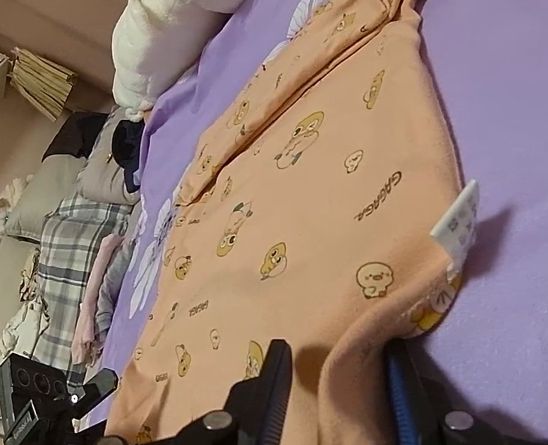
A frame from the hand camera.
point (403,189) camera depth = 0.12 m
which farther point (438,114) or point (132,133) = Point (132,133)
relative depth point (360,143) wrt point (539,356) = 0.11 m
measured depth of point (92,390) = 0.23 m
point (120,115) observed depth = 1.23 m
point (360,143) → point (438,114) length = 0.05 m
